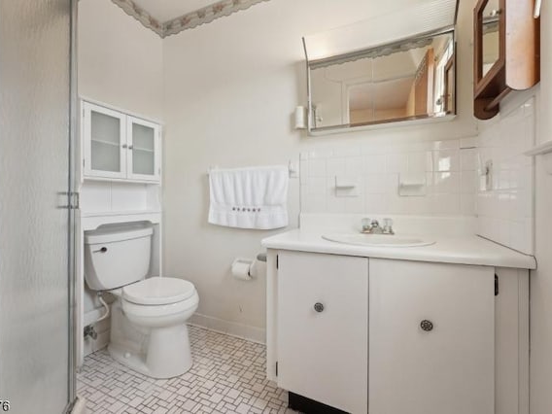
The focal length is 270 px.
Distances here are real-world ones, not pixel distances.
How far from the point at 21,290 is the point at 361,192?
1.43 m

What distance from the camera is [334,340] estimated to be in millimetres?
1052

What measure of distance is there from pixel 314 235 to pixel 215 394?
3.00ft

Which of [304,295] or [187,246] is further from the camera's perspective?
[187,246]

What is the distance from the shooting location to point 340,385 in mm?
1047

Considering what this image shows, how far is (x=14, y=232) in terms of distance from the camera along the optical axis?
0.63 m

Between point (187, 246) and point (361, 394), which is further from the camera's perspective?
point (187, 246)

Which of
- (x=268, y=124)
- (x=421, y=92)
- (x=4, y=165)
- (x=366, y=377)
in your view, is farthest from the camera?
(x=268, y=124)

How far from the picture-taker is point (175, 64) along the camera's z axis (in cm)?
208

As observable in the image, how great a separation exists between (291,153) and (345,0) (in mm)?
903

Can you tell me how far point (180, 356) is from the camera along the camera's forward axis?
145 centimetres

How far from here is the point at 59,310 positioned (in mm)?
866

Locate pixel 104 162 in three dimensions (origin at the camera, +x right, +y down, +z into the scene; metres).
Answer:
(-1.06, -0.27, 1.60)

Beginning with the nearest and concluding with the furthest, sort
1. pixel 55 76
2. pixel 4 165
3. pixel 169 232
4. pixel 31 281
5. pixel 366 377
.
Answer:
pixel 4 165
pixel 31 281
pixel 55 76
pixel 366 377
pixel 169 232

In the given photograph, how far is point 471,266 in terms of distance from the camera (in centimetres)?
87

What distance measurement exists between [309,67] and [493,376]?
160cm

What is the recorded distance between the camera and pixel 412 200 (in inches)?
55.1

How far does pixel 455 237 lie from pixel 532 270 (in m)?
0.45

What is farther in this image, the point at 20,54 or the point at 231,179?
the point at 231,179

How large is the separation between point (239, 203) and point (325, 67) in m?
0.98

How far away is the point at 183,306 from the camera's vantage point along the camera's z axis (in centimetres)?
138

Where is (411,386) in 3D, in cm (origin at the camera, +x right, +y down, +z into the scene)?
(47, 63, 94)

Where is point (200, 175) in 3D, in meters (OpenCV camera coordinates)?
(-0.57, -0.24, 1.97)
